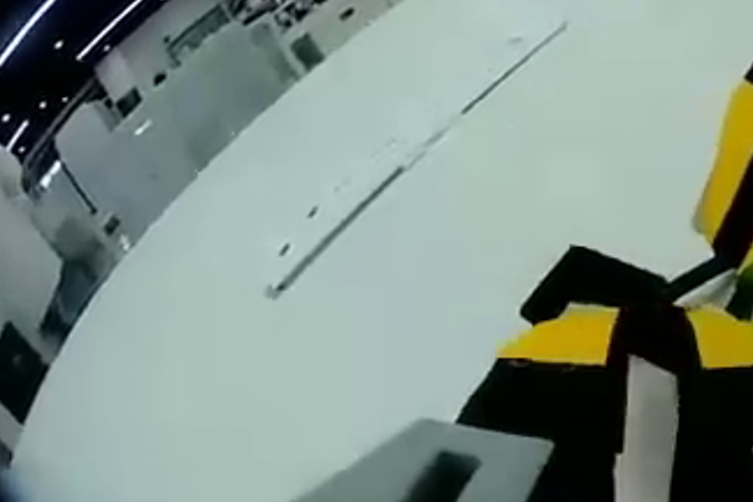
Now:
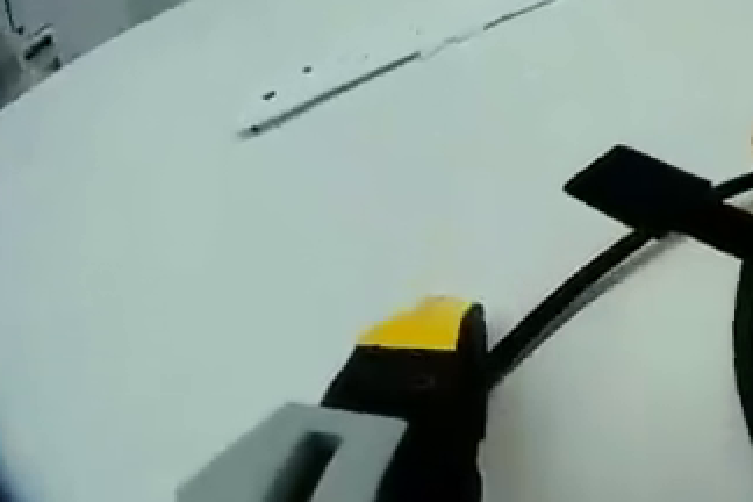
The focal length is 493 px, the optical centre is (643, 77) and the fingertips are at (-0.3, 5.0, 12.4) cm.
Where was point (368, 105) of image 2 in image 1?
[367, 235]
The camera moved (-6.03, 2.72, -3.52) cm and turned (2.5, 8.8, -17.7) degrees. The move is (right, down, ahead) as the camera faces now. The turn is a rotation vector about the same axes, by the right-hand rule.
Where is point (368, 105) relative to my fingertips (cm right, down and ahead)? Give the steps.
Same point in image 1: (367, 235)
Lens distortion: too large to triangulate
Estimated depth ≈ 23.3 cm
Right of the camera ≈ -14.7 cm
Down from the camera ≈ 1.5 cm
From the fingertips = (right, down, depth) - fingertips = (-14.7, 1.5, 23.3) - (-0.3, 5.0, 12.4) = (-14.4, -3.5, 10.9) cm
Between the fingers? no
